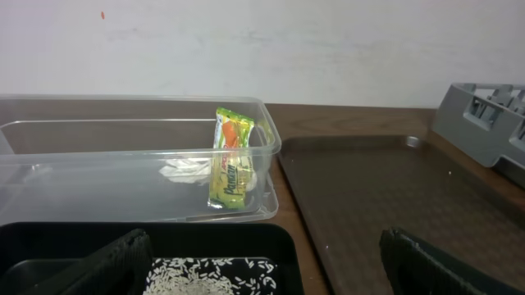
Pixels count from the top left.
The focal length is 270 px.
The gap between the jaw tips and the black tray at (205,233) is about 7.0 in.
Horizontally, the tissue at (184,170) is offset from the gripper to the left.
The gap between the jaw tips and the wrapper at (228,160) is about 7.0 in.
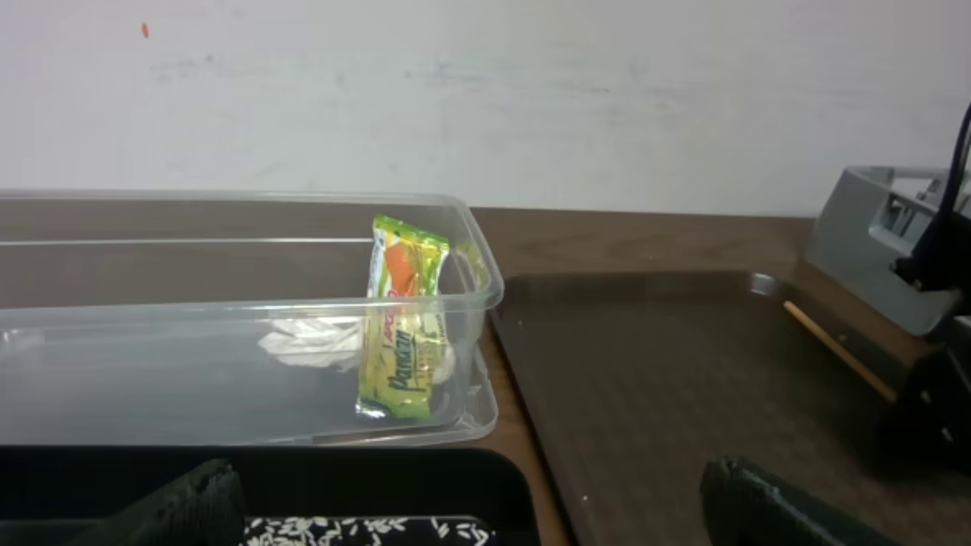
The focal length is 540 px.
The gap between the jaw tips and the tub at (135,329) is about 8.1 in.
